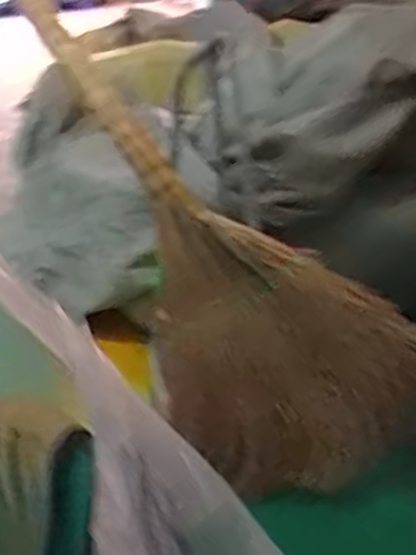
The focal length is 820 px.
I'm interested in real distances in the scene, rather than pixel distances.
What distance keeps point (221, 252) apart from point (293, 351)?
160 mm

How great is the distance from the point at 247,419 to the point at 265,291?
0.541 feet

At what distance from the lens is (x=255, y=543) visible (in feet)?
1.644

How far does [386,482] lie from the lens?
3.275 ft

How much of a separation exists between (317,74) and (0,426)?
3.089 ft

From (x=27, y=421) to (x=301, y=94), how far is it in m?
0.937

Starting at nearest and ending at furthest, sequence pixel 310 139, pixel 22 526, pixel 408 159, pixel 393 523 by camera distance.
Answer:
1. pixel 22 526
2. pixel 393 523
3. pixel 310 139
4. pixel 408 159

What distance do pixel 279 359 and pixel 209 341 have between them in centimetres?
10.0

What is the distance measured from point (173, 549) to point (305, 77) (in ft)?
3.564

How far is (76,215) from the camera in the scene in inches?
59.84

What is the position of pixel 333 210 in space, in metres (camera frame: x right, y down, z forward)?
(0.249, -0.134, 1.621)

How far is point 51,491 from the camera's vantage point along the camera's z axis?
51.6cm

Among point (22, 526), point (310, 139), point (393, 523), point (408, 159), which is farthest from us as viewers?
point (408, 159)

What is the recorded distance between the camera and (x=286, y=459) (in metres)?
1.051

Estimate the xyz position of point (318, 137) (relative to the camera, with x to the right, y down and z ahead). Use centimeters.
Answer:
(18.0, -22.6, 131.7)

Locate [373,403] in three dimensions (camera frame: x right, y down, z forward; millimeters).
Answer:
(201, 151, 1011)

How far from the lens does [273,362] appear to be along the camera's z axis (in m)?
1.027

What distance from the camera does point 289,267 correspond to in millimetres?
1060

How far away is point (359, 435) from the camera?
101.2cm

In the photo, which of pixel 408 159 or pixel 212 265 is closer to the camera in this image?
pixel 212 265

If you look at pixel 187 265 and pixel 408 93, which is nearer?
pixel 187 265

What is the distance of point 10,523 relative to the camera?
19.69 inches

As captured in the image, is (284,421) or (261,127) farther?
(261,127)
